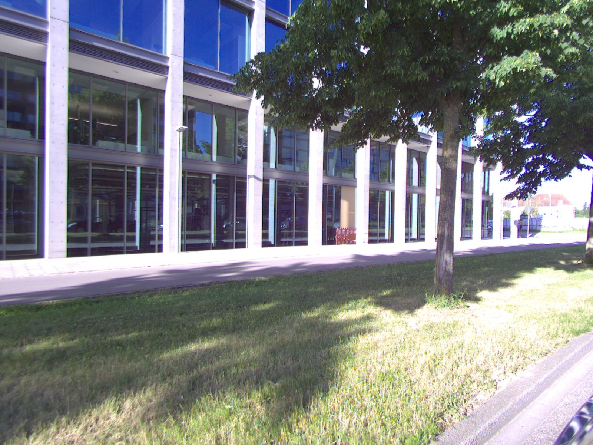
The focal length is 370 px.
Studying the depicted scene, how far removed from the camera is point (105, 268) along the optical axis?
9.94m

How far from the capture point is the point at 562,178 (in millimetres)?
15189

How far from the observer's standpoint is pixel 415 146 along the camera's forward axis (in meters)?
27.1

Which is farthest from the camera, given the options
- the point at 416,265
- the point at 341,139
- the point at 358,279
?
the point at 416,265

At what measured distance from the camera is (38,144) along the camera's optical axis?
12884mm

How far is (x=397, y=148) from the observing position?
23.7 meters

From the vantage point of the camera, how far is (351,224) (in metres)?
23.3

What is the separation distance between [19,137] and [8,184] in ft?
5.22

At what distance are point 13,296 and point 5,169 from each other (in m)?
7.97

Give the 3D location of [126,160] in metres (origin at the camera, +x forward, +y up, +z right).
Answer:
(14.72, 2.37, -6.73)

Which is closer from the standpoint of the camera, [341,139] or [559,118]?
[341,139]

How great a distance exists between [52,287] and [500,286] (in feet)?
31.0

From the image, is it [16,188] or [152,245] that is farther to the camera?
[152,245]

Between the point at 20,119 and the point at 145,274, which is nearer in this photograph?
the point at 145,274

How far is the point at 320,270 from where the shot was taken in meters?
10.7

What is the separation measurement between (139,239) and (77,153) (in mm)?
4516

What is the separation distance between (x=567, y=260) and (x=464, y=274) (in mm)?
7299

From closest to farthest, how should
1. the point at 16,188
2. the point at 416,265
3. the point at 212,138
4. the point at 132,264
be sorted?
the point at 132,264, the point at 416,265, the point at 16,188, the point at 212,138

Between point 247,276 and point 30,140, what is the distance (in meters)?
9.58

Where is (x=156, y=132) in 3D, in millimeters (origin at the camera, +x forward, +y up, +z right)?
(15574, 3625, -5905)

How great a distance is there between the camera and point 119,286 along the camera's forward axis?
7.78 metres

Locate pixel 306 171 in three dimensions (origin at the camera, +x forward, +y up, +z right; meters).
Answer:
(20.80, 2.75, 0.59)

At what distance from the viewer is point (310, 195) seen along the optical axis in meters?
19.0
